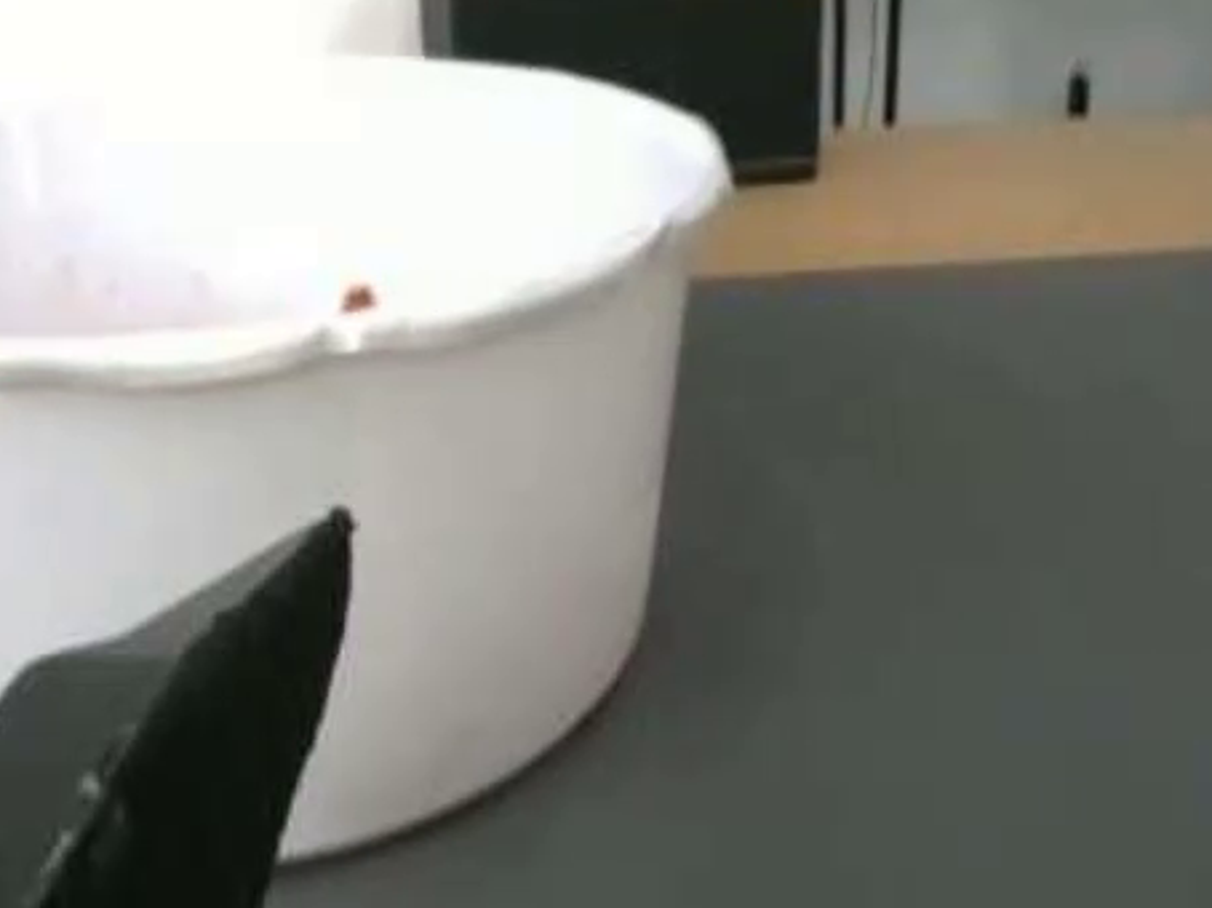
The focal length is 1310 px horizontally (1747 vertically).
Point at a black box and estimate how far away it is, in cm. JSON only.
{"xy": [706, 20], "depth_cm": 69.1}
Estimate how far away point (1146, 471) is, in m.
0.440
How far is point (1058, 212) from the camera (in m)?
0.695
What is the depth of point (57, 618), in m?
0.247
